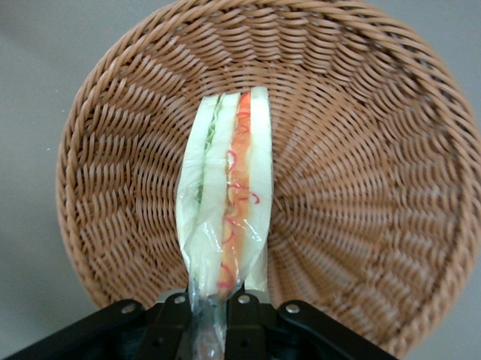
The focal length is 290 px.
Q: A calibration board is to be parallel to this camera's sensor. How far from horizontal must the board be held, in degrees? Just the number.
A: 12
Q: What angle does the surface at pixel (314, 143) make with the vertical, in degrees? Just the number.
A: 87
